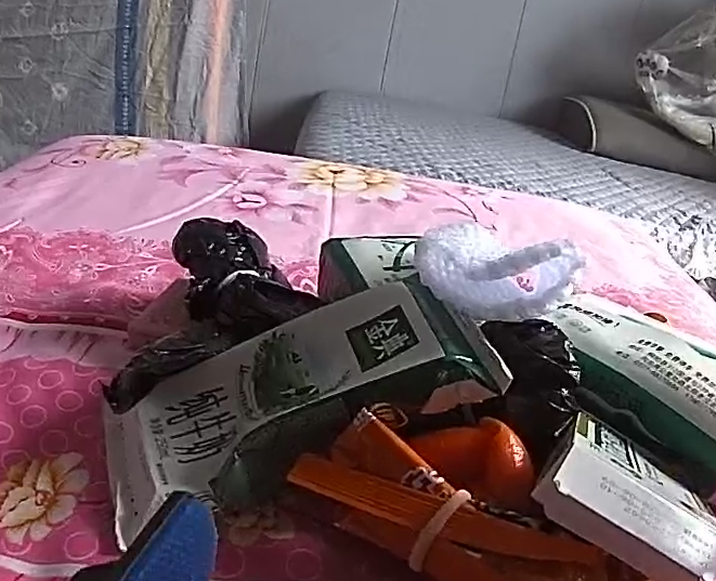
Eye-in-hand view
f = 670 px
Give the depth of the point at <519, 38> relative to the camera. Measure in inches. 77.8 inches.
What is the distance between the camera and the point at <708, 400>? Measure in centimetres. 26.6 centimetres.
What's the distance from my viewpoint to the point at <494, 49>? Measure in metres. 1.993 metres.
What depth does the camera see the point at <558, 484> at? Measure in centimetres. 19.2 centimetres.
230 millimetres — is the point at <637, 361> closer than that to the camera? No.
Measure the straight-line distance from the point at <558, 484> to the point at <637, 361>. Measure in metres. 0.130 metres.
